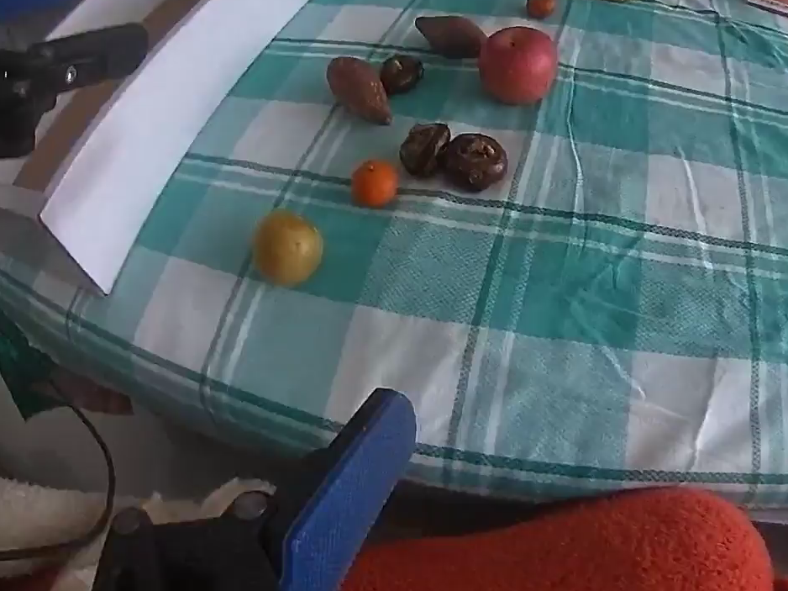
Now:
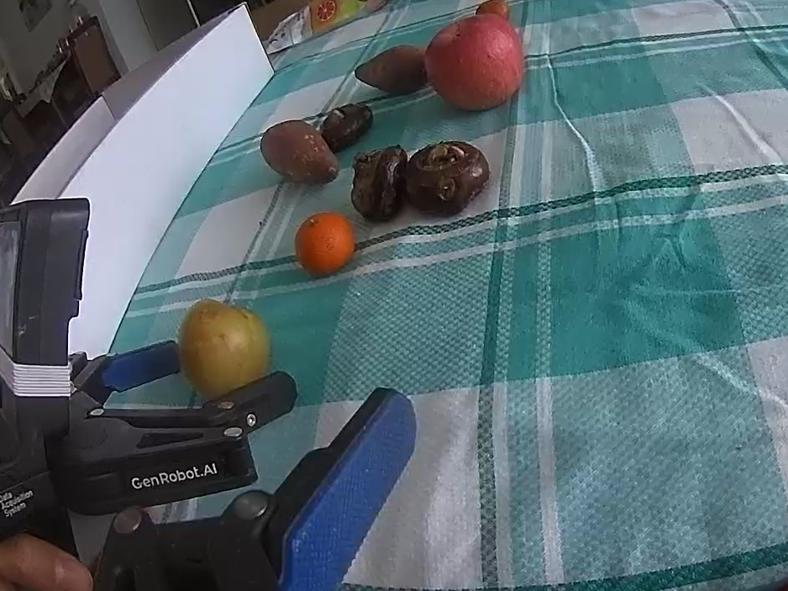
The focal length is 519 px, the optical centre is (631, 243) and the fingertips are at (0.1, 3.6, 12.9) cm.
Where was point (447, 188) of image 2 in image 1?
[476, 177]
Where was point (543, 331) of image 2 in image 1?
[517, 302]
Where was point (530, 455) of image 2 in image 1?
[492, 376]
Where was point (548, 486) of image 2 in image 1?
[498, 397]
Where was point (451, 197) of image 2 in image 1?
[477, 183]
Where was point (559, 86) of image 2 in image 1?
[575, 105]
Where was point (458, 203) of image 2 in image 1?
[480, 186]
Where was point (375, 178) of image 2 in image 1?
[425, 148]
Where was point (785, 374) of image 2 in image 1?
[649, 376]
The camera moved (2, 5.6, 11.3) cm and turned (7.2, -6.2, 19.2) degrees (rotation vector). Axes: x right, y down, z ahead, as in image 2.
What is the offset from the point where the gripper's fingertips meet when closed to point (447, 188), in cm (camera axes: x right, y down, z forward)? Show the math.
In image 1: (476, 177)
Lens distortion: small
Without the rotation = (476, 177) rotated by (-7.2, 6.2, -19.2) degrees = (533, 286)
Parallax in y = 286 - 188 = 98 px
Pixels from centre = 286 - 243 = 43 px
Depth = (focal length * move down - pixels from centre * move ahead) / parallax = (519 * 5.6 - 43 * 11.3) / 98 = (2906.4 - 485.9) / 98 = 2420.5 / 98 = 24.7 cm
Right of the camera ~ -9.2 cm
Down from the camera ~ -2.7 cm
From the fingertips = (right, down, depth) - fingertips = (-9.2, -2.7, 24.7) - (0.1, 3.6, 12.9) = (-9.3, -6.3, 11.8) cm
Would the fingertips close on that exact spot? no
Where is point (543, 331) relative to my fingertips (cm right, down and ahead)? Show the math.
In image 1: (517, 302)
Lens distortion: small
Without the rotation = (517, 302) rotated by (-7.2, 6.2, -19.2) degrees = (608, 392)
Parallax in x = 608 - 543 = 65 px
Pixels from centre = 608 - 631 = -23 px
Depth = (focal length * move right - pixels from centre * move ahead) / parallax = (519 * 2 - (-23) * 11.3) / 65 = (1038 - (-259.9)) / 65 = 1297.9 / 65 = 20.0 cm
Right of the camera = (x - centre x) * depth / focal length = (543 - 631) * 20.0 / 519 = -3.4 cm
Down from the camera = (y - centre y) * depth / focal length = (331 - 243) * 20.0 / 519 = 3.4 cm
From the fingertips = (right, down, depth) - fingertips = (-3.4, 3.4, 20.0) - (0.1, 3.6, 12.9) = (-3.5, -0.2, 7.1) cm
Would the fingertips close on that exact spot? no
